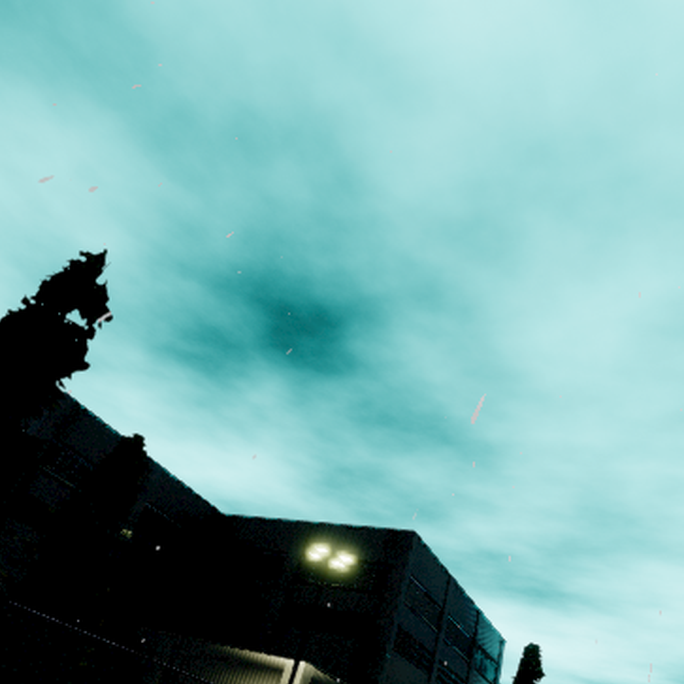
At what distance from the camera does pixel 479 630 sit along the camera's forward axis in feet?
158

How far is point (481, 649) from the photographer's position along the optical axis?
48.8 m

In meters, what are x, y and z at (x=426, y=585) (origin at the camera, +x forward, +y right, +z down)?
(40.14, 6.18, 17.41)

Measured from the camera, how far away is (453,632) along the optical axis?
44.0 meters

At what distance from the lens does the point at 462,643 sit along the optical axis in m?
45.6

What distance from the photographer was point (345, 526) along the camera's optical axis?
41371mm

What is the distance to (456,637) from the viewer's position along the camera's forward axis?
4454 cm

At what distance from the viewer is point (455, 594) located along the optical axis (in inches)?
1749

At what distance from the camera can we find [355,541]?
40206 millimetres

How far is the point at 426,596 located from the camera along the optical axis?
132ft
